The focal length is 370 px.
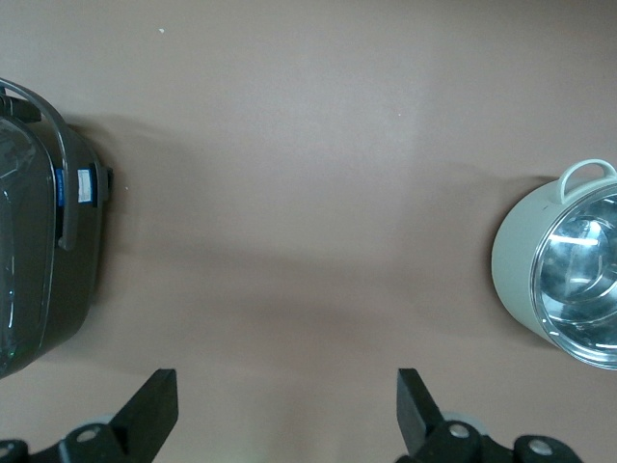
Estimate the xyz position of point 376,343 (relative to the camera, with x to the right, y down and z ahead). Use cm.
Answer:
(10.7, 17.8, 61.3)

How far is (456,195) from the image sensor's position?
0.57 meters

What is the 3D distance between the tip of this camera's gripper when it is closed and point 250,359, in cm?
49.0

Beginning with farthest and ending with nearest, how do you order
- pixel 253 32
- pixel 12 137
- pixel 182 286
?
pixel 182 286, pixel 253 32, pixel 12 137

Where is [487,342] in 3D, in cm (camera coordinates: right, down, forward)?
(28.8, 17.5, 60.8)

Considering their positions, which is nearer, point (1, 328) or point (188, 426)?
point (1, 328)

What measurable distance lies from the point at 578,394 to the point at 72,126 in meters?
0.92

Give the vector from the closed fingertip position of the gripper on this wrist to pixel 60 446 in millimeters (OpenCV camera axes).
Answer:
(-55, -7, -67)

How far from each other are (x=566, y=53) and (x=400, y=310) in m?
0.45

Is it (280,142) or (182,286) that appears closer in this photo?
(280,142)

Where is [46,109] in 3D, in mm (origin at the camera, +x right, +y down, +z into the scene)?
(-311, -148, 435)

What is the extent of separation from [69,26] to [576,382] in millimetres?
973

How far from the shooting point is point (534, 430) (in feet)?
2.06

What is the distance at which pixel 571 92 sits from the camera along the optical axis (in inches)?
21.53

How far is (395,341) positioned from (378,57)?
443 millimetres

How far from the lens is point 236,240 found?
1.949ft

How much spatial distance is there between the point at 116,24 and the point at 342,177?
1.333ft

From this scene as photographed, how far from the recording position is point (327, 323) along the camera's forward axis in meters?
0.61

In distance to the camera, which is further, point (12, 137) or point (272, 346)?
point (272, 346)

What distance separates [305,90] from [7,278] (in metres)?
0.45

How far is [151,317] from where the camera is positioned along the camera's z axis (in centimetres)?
61.8

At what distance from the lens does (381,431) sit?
0.64m

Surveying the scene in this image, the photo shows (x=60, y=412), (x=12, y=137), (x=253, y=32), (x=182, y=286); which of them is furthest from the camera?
(x=60, y=412)

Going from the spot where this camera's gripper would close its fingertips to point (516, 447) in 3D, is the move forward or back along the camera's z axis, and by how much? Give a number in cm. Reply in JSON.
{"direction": "back", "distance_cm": 6.2}

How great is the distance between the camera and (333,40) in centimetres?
54.5

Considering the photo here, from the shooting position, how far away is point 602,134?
1.821 ft

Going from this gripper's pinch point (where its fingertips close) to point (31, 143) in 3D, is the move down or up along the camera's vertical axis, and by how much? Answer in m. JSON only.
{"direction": "up", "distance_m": 0.170}
